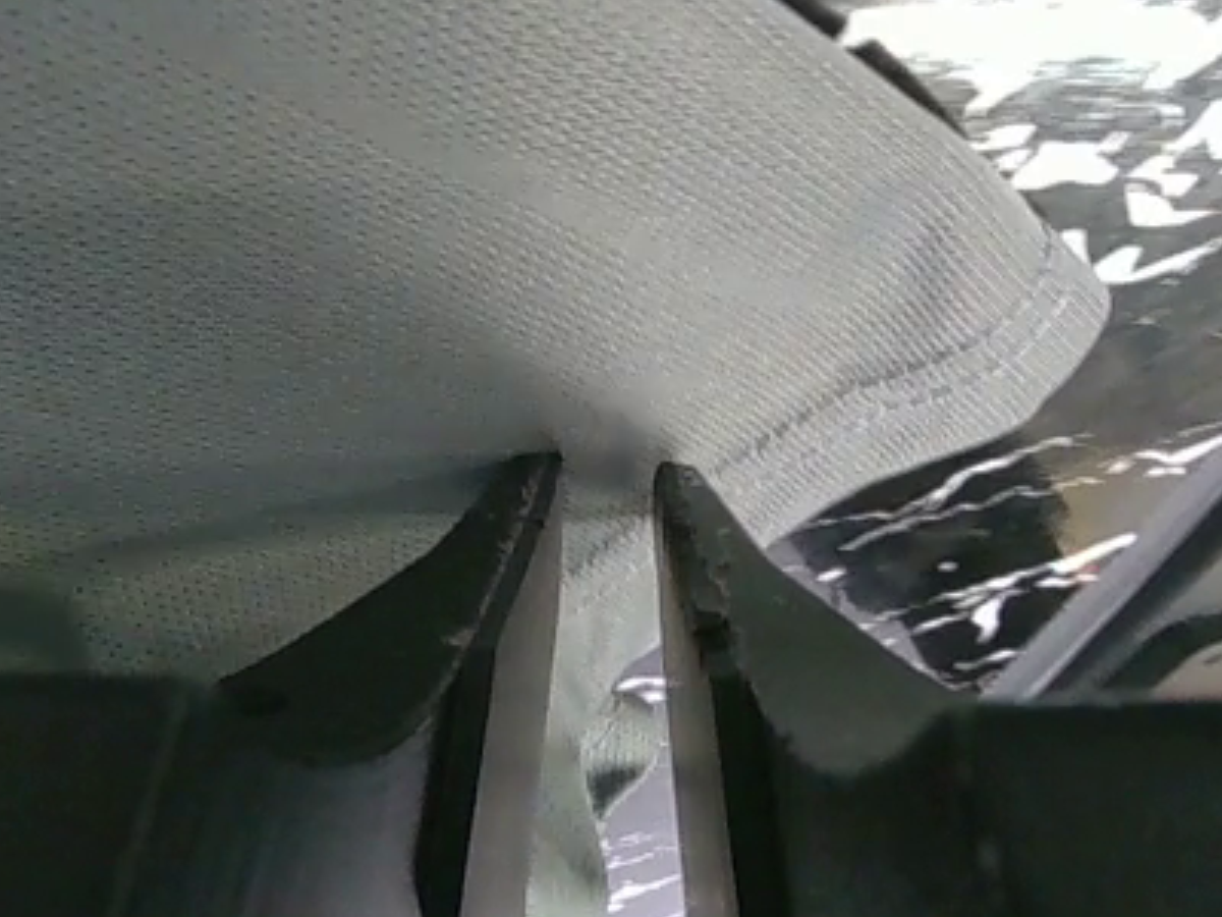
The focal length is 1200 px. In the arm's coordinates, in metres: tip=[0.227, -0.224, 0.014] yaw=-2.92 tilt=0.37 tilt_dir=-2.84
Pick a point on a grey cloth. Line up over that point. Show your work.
Grey cloth: at (187, 145)
Spot straight below the gripper: (589, 467)
Error right in the image ~ -0.035 m
Error up in the image ~ 0.060 m
Image right, in the arm's axes = (cos(yaw), sin(yaw)) = (cos(-2.92), sin(-2.92)) = (-0.976, -0.220)
Image up, in the arm's axes = (-sin(yaw), cos(yaw)) = (0.220, -0.976)
Move = error right * image right + error up * image up = -0.035 * (-0.976, -0.220) + 0.060 * (0.220, -0.976) = (0.047, -0.051) m
Target = tip + move = (0.227, -0.224) + (0.047, -0.051) = (0.274, -0.275) m
Length of the move = sqrt(0.047**2 + (-0.051)**2) = 0.069 m
Lined up already (within 0.02 m)? 0.069 >= 0.02, so no
